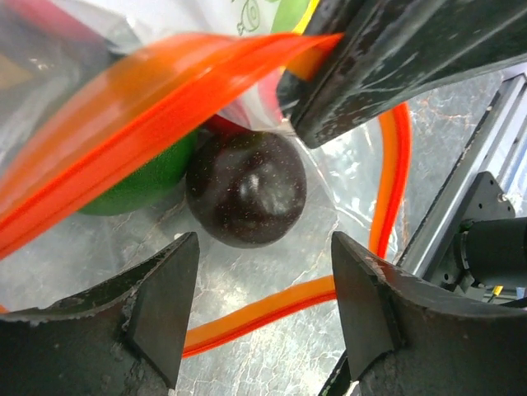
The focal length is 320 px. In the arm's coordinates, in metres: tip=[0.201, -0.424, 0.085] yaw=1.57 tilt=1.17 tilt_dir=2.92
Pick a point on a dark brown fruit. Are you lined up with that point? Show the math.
Dark brown fruit: pixel (245, 197)
Going straight down, the gripper lands at: (249, 242)
Gap right in the image ≈ -0.008 m
Gap up in the image ≈ 0.020 m
Image right, in the arm's axes = (cos(yaw), sin(yaw)) = (cos(1.57), sin(1.57)) = (0.001, 1.000)
Image up, in the arm's axes = (-sin(yaw), cos(yaw)) = (-1.000, 0.001)
Move = gap right × image right + gap up × image up = -0.008 × (0.001, 1.000) + 0.020 × (-1.000, 0.001) = (-0.020, -0.008) m
Target = tip + move = (0.201, -0.424) + (-0.020, -0.008) = (0.181, -0.432) m
Length of the move = √((-0.020)² + (-0.008)²) = 0.022 m
Lined up (within 0.02 m)? 0.022 ≥ 0.02, so no
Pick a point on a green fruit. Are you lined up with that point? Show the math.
Green fruit: pixel (140, 186)
Going straight down, the gripper lands at: (249, 242)
Gap right in the image ≈ -0.054 m
Gap up in the image ≈ 0.023 m
Image right, in the arm's axes = (cos(yaw), sin(yaw)) = (cos(1.57), sin(1.57)) = (0.001, 1.000)
Image up, in the arm's axes = (-sin(yaw), cos(yaw)) = (-1.000, 0.001)
Move = gap right × image right + gap up × image up = -0.054 × (0.001, 1.000) + 0.023 × (-1.000, 0.001) = (-0.023, -0.054) m
Target = tip + move = (0.201, -0.424) + (-0.023, -0.054) = (0.178, -0.478) m
Length of the move = √((-0.023)² + (-0.054)²) = 0.059 m
Lined up (within 0.02 m)? 0.059 ≥ 0.02, so no
